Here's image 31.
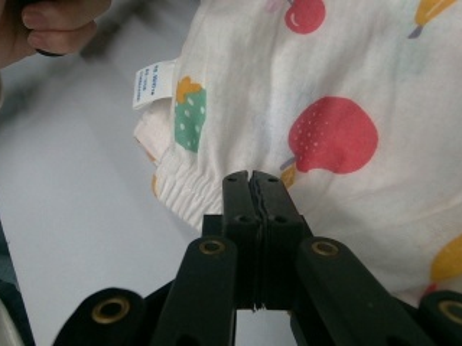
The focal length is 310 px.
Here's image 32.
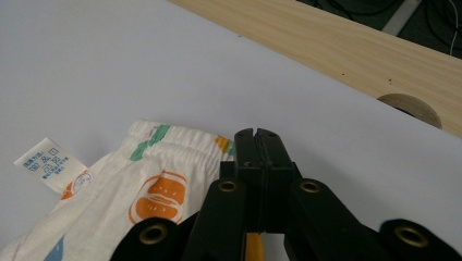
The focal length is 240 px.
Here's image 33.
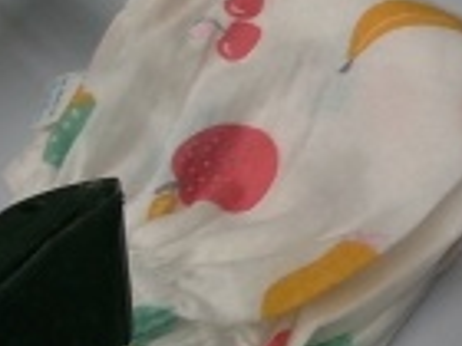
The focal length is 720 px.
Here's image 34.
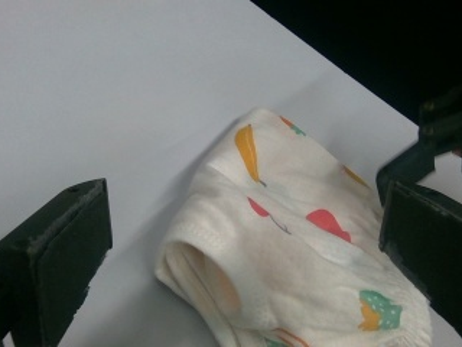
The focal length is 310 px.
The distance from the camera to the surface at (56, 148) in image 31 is 20.7cm.
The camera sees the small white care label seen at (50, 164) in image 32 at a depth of 14.7cm.
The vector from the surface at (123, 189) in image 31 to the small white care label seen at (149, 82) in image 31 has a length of 5.9cm.
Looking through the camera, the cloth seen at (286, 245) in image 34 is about 13.3cm away.
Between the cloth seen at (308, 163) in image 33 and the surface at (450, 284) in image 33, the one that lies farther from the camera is the cloth seen at (308, 163) in image 33.
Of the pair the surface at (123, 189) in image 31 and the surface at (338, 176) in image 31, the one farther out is the surface at (123, 189) in image 31.
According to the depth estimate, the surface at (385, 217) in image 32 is 13.1cm from the camera.
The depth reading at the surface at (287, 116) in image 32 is 17.0cm.
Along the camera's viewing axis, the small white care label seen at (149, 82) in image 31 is 15.1cm out.
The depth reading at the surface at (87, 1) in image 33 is 34.1cm.
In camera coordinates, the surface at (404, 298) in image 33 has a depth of 17.6cm.
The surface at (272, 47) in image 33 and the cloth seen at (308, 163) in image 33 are 4.7cm apart.
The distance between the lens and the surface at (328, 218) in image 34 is 19.5cm.
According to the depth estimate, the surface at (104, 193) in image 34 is 9.1cm from the camera.
